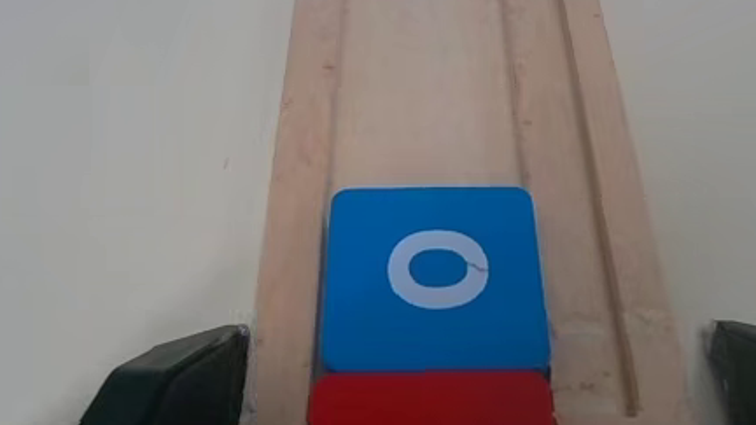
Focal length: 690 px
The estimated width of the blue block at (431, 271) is 3.1 cm.
